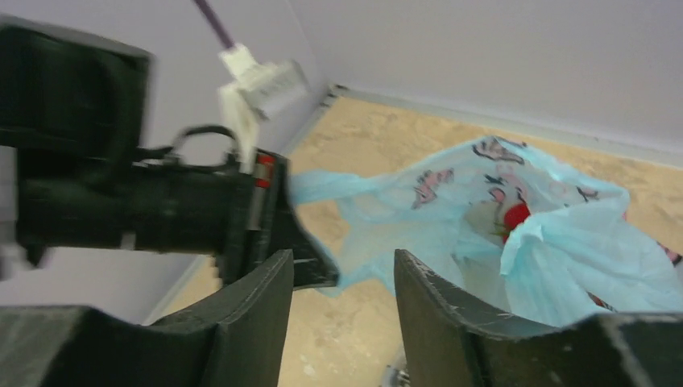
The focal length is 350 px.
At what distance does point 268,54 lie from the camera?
0.66 meters

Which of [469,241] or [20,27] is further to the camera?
[469,241]

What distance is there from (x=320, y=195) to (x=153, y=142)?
421 millimetres

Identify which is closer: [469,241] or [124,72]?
[124,72]

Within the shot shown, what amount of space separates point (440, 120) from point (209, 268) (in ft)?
1.57

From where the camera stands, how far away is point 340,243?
0.54 metres

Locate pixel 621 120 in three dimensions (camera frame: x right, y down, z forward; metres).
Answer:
(0.360, -0.103, 0.455)

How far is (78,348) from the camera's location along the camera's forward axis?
1.37 inches

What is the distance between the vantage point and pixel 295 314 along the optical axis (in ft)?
1.64

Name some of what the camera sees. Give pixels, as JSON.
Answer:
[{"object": "plastic bag", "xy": [564, 266]}]

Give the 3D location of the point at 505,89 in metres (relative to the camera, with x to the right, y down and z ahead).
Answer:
(0.238, -0.164, 0.525)

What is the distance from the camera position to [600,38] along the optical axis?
1.282ft

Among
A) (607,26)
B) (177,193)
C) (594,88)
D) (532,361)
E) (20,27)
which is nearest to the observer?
(532,361)

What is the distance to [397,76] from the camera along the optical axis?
25.33 inches

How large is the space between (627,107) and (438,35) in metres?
0.27

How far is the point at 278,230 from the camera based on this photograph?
249 mm

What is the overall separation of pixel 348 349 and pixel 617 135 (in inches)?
18.15

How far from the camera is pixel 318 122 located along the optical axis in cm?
72.1
